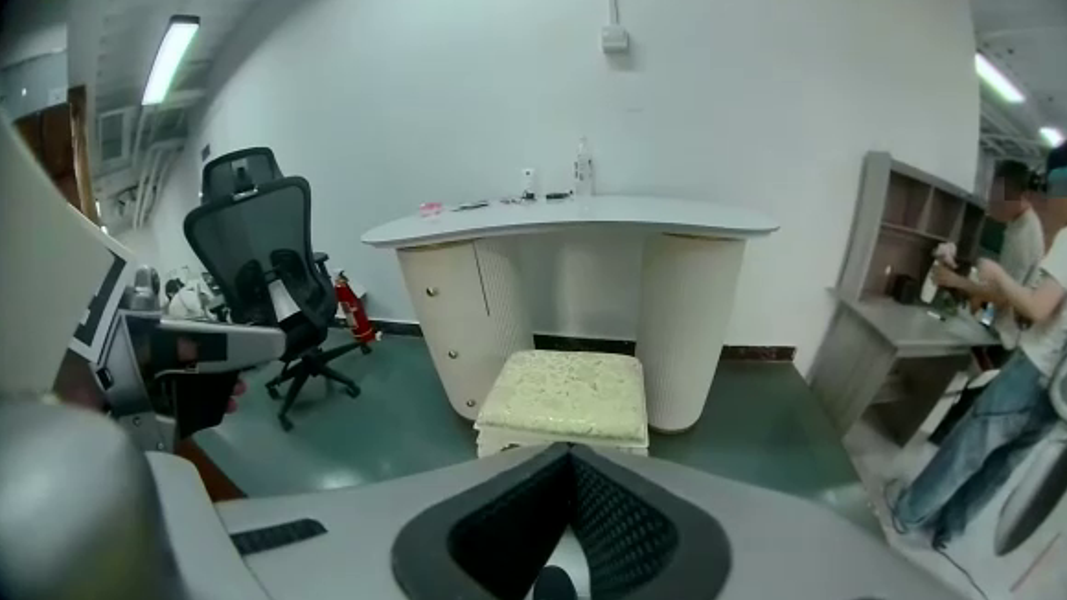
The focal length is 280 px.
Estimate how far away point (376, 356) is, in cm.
138.8
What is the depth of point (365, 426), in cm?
97.3
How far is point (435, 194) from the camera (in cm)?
108.6
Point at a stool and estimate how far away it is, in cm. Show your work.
Location: (567, 392)
Edge pixels: (484, 400), (644, 398)
Apparent span = √((644 - 484)² + (400 - 398)²) = 160 px
Actual span ≈ 33.8 cm
Depth = focal length · actual span / apparent span = 280 · 33.8 / 160 = 59.1 cm
